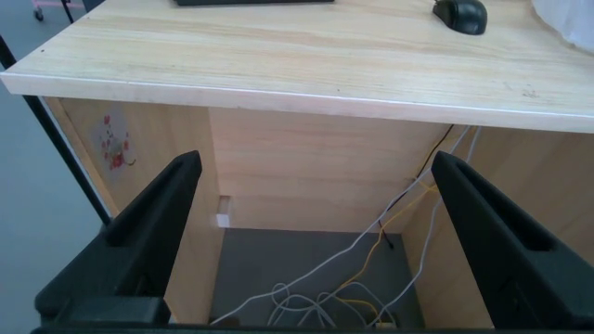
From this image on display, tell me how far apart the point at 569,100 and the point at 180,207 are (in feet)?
1.281

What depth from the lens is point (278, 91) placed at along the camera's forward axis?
0.897ft

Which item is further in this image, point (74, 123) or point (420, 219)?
point (420, 219)

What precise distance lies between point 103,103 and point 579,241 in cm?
79.4

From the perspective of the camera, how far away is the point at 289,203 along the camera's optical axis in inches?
43.13

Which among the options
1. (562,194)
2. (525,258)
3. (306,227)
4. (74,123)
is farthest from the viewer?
(306,227)

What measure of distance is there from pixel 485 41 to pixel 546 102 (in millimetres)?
121

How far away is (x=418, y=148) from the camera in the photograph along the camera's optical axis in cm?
91.2

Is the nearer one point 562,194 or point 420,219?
point 562,194

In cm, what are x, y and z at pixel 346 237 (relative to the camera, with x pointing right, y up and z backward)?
(22.1, -25.0, -120.0)

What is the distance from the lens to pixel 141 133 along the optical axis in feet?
1.419

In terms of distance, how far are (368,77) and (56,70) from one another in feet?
0.948

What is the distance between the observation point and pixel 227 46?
316mm

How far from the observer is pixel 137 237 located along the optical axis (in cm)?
8.6

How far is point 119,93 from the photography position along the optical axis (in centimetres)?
27.4

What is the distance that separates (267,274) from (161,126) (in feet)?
2.451

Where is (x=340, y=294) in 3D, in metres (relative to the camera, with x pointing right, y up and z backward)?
(0.175, -0.425, -1.069)

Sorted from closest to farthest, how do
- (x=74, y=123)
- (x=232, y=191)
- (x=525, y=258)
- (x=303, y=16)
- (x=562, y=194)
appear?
1. (x=525, y=258)
2. (x=74, y=123)
3. (x=303, y=16)
4. (x=562, y=194)
5. (x=232, y=191)

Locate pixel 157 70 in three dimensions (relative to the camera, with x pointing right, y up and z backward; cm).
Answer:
(-12.4, 9.6, -28.2)

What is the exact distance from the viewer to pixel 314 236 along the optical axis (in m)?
1.192

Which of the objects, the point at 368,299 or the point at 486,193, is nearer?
the point at 486,193

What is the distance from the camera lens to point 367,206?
1.115m

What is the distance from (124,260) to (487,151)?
88.7cm
